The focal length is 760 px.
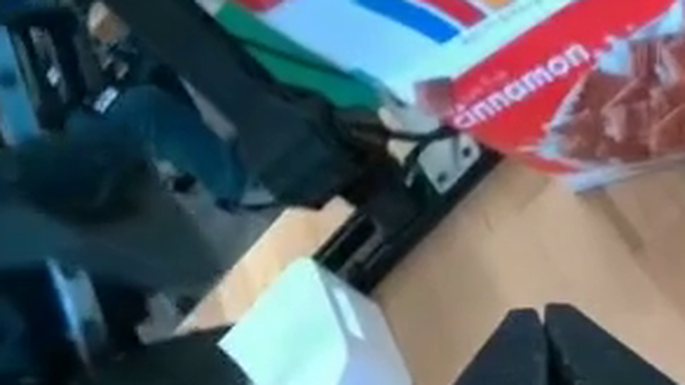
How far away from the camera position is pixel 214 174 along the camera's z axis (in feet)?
8.08

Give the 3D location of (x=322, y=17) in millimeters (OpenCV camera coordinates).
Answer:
(-8, -88, 393)

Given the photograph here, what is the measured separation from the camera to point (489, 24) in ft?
1.34

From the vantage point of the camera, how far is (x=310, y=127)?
0.58 m

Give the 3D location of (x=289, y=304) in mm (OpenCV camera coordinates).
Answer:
(-42, 94, 649)

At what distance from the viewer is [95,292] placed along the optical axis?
25.8cm

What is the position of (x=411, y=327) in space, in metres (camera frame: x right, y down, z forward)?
(0.059, 0.113, 0.632)

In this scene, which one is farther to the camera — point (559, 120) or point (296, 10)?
point (559, 120)

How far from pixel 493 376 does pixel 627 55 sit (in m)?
0.37

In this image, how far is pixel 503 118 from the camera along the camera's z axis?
1.543 ft

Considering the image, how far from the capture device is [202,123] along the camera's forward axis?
2.36m

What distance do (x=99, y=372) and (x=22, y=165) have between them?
72 millimetres

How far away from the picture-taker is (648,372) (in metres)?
0.08

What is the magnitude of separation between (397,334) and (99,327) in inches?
16.04

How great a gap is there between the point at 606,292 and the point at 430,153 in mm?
224

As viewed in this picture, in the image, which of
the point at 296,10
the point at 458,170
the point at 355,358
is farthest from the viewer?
the point at 458,170

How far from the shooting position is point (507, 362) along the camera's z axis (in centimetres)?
8.2

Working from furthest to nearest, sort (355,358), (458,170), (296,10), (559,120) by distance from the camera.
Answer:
(458,170), (355,358), (559,120), (296,10)

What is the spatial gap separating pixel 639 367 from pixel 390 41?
1.168 ft

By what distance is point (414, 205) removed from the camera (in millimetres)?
659

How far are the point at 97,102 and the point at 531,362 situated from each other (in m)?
0.22

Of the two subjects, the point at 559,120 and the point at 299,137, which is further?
the point at 299,137
